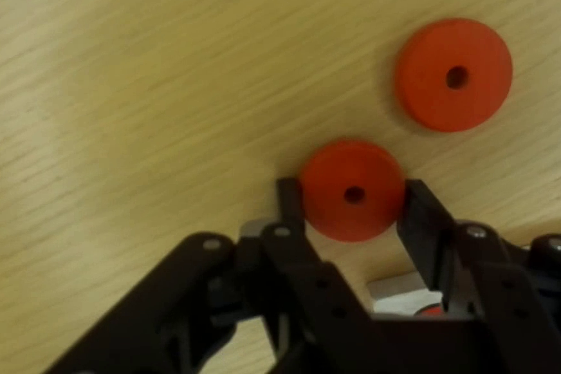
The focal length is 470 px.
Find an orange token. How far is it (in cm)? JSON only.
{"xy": [453, 70], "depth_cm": 15.4}
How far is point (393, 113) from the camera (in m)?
0.17
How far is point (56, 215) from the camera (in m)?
0.17
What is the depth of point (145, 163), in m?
0.17
